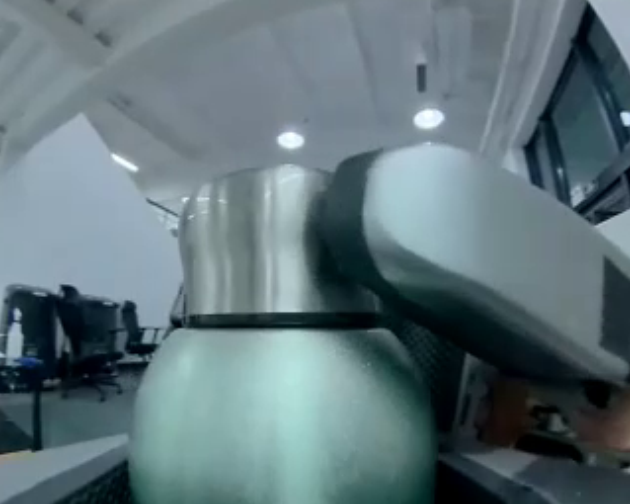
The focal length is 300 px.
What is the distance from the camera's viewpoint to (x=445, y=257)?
0.05 metres

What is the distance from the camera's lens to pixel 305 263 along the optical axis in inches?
2.64

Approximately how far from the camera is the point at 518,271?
4.7 centimetres

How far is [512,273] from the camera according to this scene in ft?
0.15

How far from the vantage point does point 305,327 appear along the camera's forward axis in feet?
0.21
